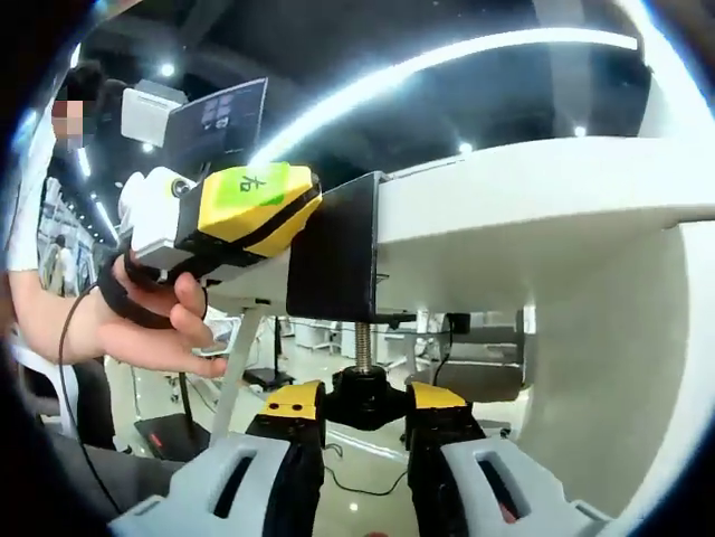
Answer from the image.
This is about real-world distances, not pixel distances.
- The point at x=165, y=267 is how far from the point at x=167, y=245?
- 3.0 cm
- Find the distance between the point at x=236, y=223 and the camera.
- 8.0 cm
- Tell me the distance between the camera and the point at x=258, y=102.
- 70.5 cm
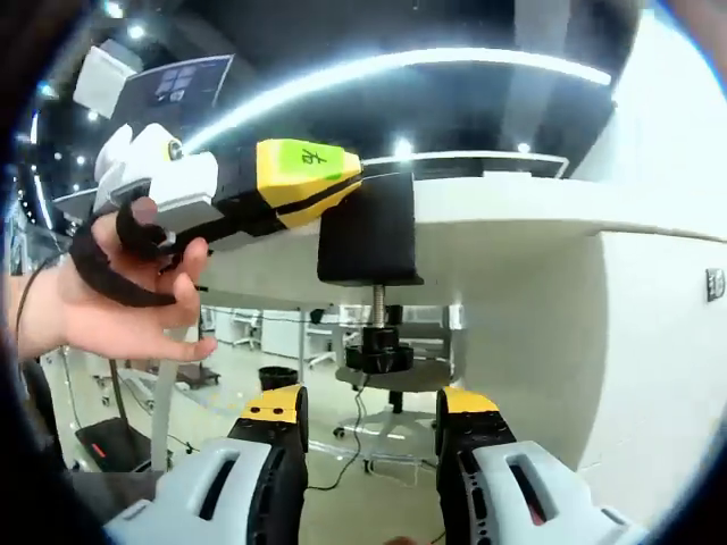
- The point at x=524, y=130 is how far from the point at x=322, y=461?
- 370.4 cm
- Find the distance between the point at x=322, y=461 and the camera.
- 77.1 cm
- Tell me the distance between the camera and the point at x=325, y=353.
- 219.8 cm
